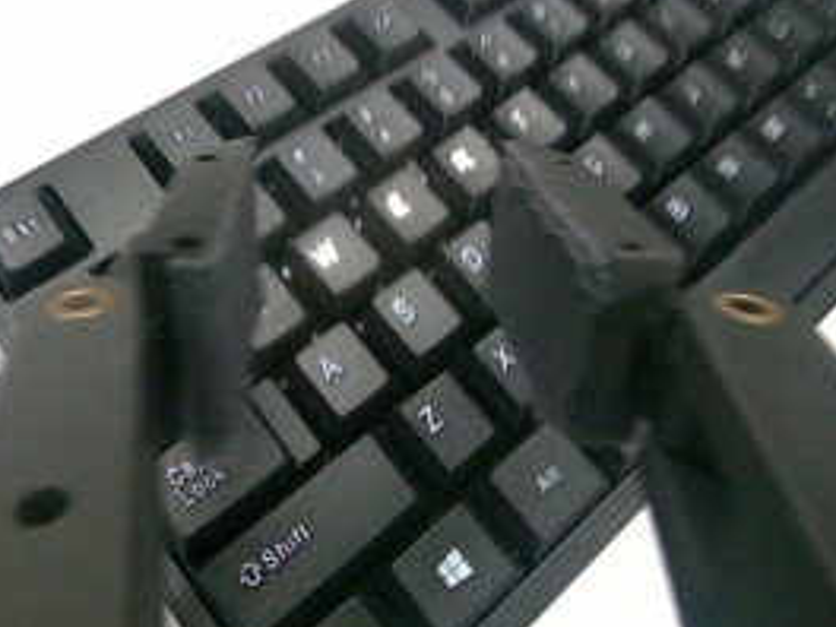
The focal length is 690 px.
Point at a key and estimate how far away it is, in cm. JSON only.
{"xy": [292, 558], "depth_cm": 11.4}
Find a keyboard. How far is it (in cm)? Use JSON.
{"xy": [726, 36], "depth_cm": 18.0}
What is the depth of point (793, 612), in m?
0.05
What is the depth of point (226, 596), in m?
0.11
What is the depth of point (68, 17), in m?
0.18
